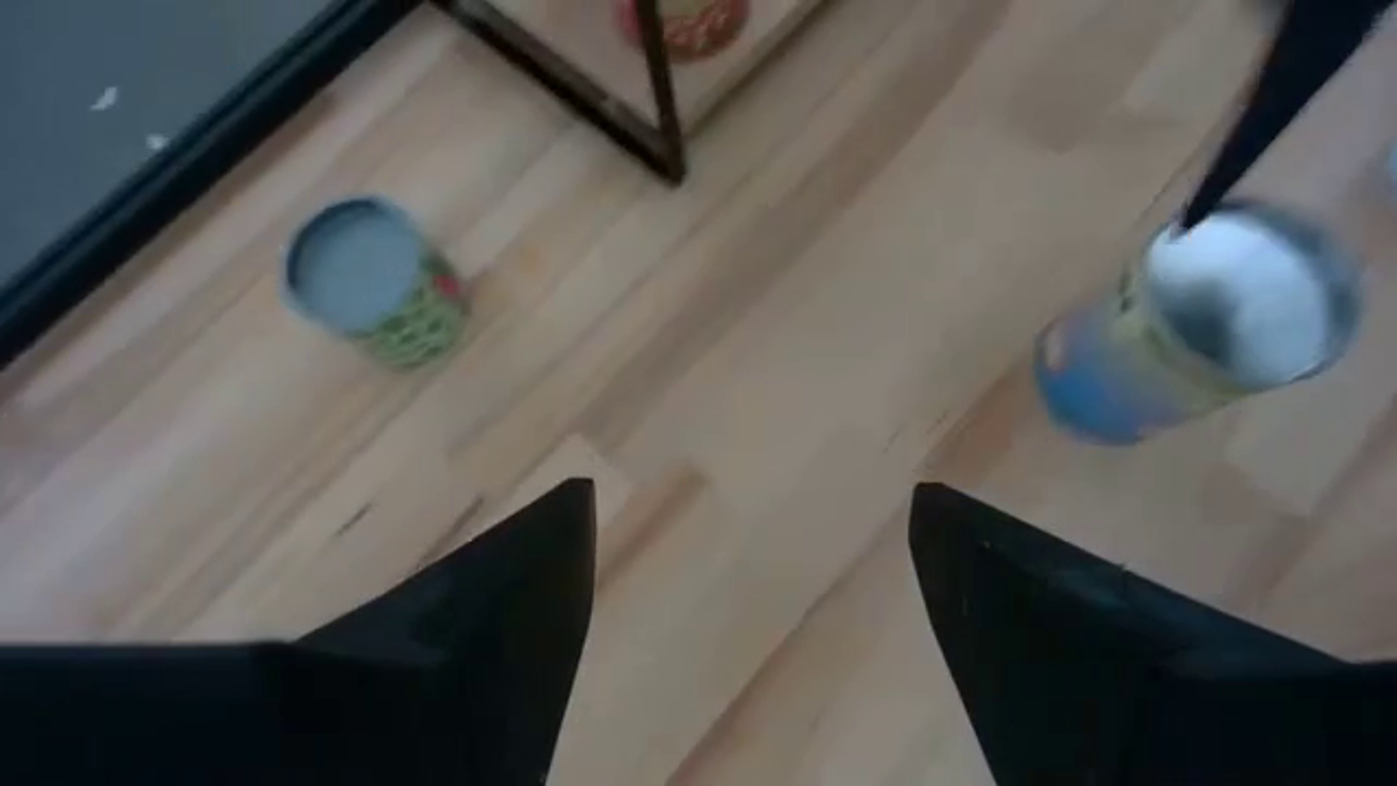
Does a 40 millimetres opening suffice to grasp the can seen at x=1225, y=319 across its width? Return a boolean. False
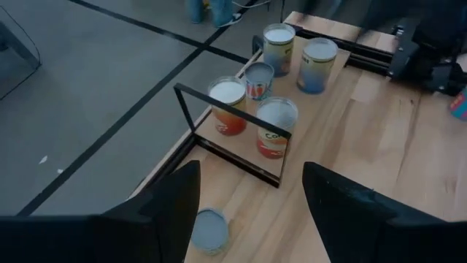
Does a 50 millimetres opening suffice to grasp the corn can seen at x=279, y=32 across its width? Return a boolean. False
